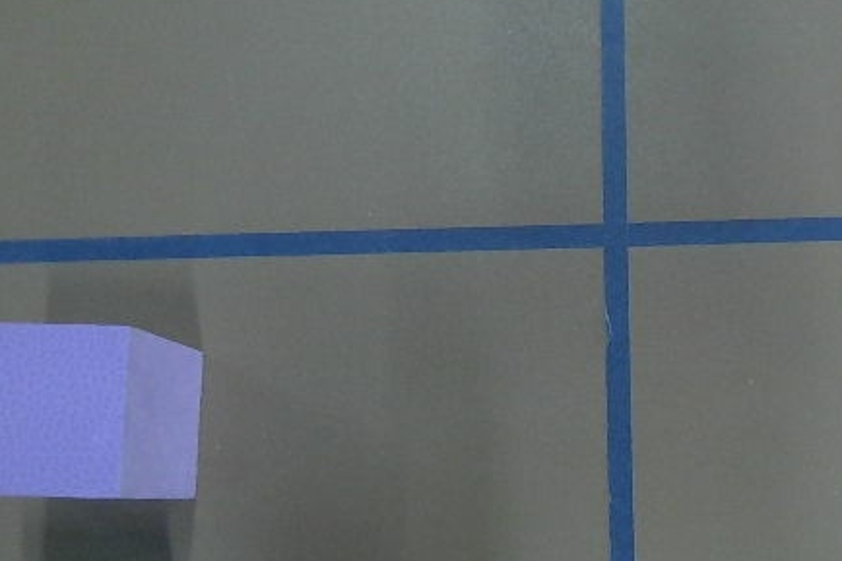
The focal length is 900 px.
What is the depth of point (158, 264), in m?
0.377
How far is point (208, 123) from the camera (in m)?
0.382
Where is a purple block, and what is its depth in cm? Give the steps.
Position in the image: (74, 408)
Edges: (74, 495), (80, 325)
Size in the image = sqrt((80 - 74)^2 + (495 - 325)^2) = 170 px
True size: about 6.0 cm
Distance from the camera = focal length * true size / size in the image = 900 * 6.0 / 170 = 31.8 cm
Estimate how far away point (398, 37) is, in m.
0.382
